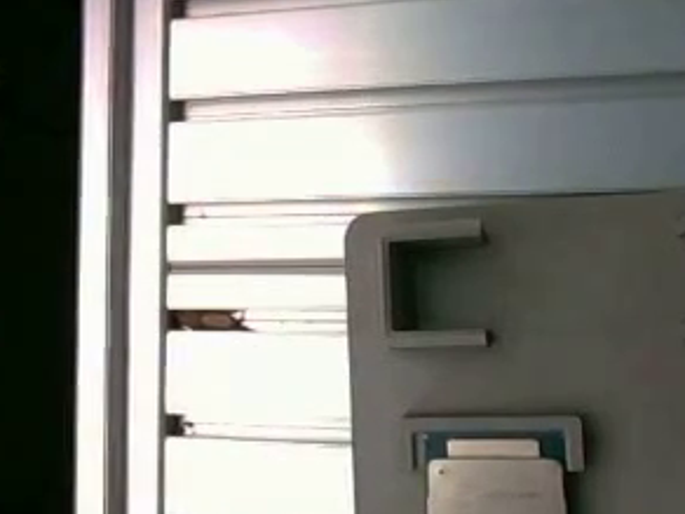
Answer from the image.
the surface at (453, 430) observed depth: 0.32 m
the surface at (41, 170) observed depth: 1.47 m
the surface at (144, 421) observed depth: 0.35 m
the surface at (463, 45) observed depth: 0.34 m
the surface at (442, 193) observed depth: 0.34 m
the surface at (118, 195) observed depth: 0.35 m
